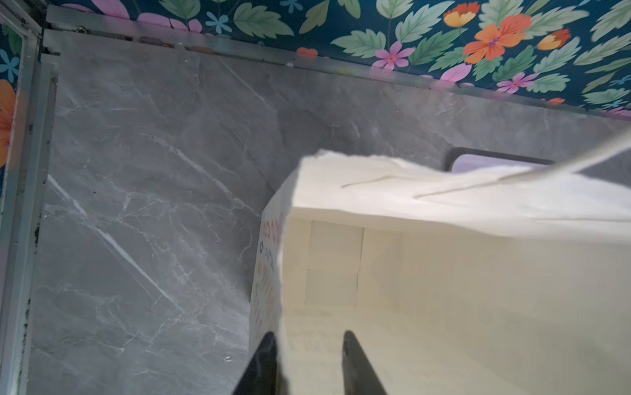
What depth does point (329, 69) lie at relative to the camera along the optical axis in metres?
0.38

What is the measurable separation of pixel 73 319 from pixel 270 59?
1.245 ft

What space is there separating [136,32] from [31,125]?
164mm

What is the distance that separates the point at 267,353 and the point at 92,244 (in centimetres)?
30.1

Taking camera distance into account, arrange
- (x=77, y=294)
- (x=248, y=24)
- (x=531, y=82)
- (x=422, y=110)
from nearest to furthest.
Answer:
1. (x=77, y=294)
2. (x=248, y=24)
3. (x=422, y=110)
4. (x=531, y=82)

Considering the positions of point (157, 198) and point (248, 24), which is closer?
point (157, 198)

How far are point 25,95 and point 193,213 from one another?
24.8 centimetres

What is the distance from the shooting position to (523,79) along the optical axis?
0.44m

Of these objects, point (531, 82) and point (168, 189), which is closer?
point (168, 189)

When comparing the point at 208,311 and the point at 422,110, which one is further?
the point at 422,110

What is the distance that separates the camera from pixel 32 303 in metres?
0.25

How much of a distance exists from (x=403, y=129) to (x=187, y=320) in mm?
382

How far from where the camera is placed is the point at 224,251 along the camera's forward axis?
0.30 metres

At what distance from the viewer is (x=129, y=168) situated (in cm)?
28.7

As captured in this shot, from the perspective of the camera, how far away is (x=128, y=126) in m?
0.29

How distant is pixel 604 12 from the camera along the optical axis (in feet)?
1.05

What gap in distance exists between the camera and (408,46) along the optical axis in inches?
14.53

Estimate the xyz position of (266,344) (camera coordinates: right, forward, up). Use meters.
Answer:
(-0.017, 0.083, -0.047)

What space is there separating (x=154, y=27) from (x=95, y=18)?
67mm

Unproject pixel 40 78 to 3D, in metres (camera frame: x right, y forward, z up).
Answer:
(-0.333, 0.294, 0.135)

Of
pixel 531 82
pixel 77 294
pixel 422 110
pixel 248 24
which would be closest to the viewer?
pixel 77 294

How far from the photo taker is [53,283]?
0.26 meters

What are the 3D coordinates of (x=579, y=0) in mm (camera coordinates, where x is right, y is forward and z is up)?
(309, 304, 215)
